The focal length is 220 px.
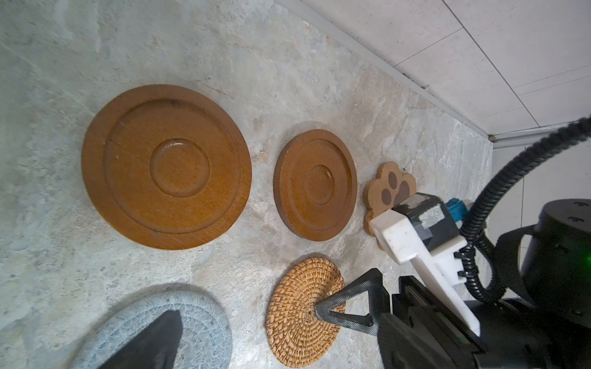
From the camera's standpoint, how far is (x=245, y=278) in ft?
0.623

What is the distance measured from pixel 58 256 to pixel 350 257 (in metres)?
0.267

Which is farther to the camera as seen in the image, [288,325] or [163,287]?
[288,325]

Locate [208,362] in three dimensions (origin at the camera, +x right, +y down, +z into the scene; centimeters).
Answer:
(-7.0, 13.5, 16.3)

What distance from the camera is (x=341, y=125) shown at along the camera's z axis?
0.877ft

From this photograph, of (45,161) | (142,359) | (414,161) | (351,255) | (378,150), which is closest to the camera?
(142,359)

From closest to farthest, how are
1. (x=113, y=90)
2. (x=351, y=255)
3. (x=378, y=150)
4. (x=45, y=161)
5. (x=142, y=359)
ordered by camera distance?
(x=142, y=359)
(x=45, y=161)
(x=113, y=90)
(x=351, y=255)
(x=378, y=150)

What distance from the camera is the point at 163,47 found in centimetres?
15.8

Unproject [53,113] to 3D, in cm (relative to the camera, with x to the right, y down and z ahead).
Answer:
(-14.5, -4.0, 12.2)

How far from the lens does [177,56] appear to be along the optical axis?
6.42 inches

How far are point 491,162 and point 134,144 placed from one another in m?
0.751

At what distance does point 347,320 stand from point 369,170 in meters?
0.173

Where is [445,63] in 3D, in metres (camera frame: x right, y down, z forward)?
(0.228, -0.172, 0.358)

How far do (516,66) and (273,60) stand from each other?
1.258ft

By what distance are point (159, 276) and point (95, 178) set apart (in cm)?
7.5

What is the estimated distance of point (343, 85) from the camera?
0.269m

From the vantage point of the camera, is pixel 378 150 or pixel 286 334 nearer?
pixel 286 334

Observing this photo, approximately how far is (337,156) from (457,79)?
302mm

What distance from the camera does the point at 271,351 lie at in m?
0.204

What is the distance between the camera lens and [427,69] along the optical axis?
373 mm

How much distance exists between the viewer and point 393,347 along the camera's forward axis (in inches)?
3.05

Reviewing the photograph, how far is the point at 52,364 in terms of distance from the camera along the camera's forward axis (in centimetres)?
11.5

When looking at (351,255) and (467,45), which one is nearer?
(351,255)
